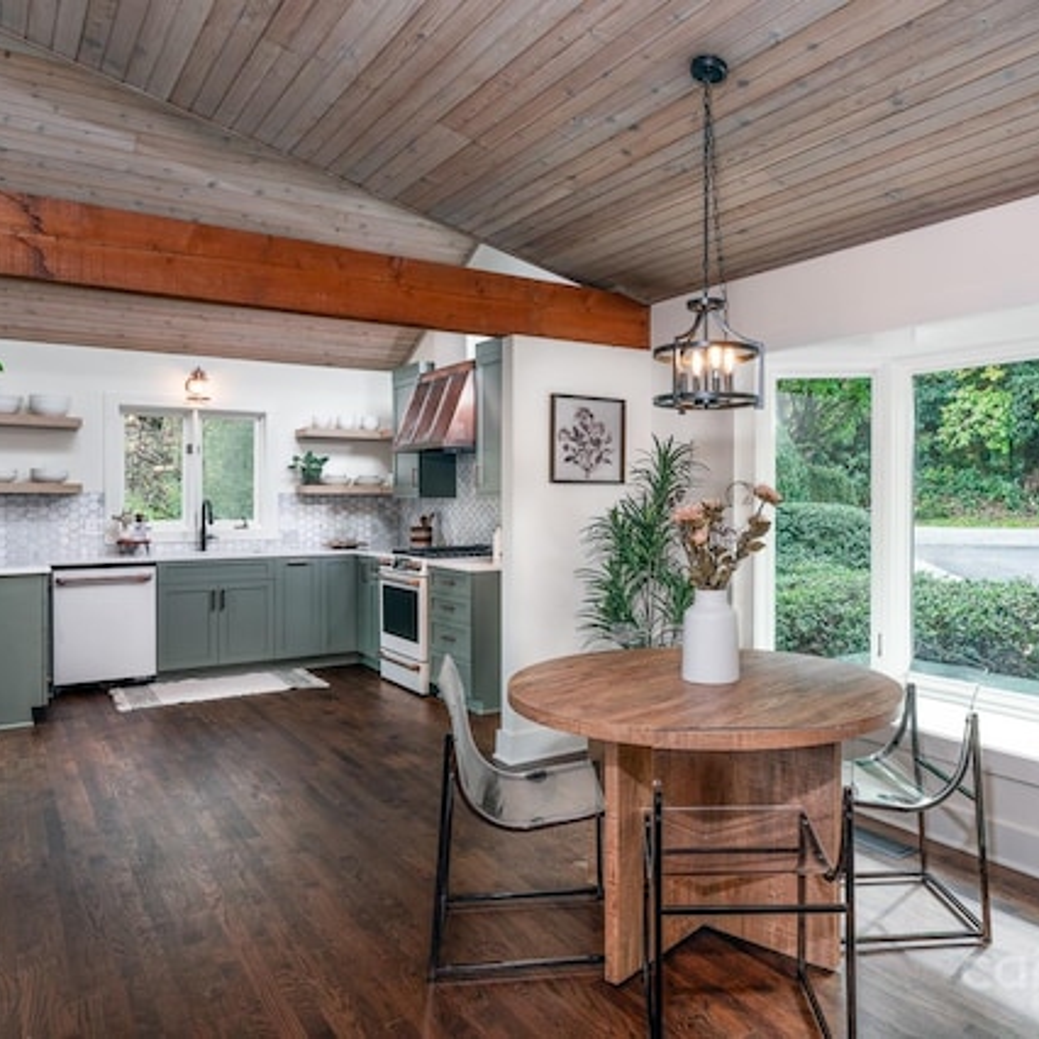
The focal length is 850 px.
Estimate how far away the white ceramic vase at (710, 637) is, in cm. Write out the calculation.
Endpoints: (711, 590), (710, 685)
Physical size: about 28.5 cm
Size in the image = sqrt((711 - 710)^2 + (685 - 590)^2) = 95 px
Depth = focal length * physical size / size in the image = 850 * 28.5 / 95 = 255.0 cm
